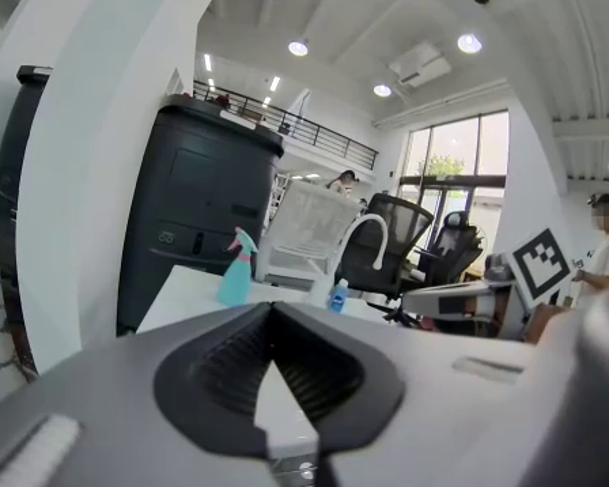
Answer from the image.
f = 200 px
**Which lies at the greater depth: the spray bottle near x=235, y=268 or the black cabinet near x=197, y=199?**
Depth comparison of the spray bottle near x=235, y=268 and the black cabinet near x=197, y=199: the farther is the black cabinet.

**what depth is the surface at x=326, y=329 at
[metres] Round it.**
The camera sees the surface at x=326, y=329 at a depth of 0.09 metres.

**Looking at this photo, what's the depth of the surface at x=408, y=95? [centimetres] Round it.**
In this image, the depth of the surface at x=408, y=95 is roughly 516 centimetres.

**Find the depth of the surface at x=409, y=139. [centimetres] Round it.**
The distance from the camera to the surface at x=409, y=139 is 604 centimetres.

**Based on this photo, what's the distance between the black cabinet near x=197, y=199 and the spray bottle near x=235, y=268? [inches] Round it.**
The 3D distance between the black cabinet near x=197, y=199 and the spray bottle near x=235, y=268 comes to 12 inches.

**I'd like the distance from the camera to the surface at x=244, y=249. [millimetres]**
Along the camera's viewing axis, the surface at x=244, y=249 is 515 millimetres out.

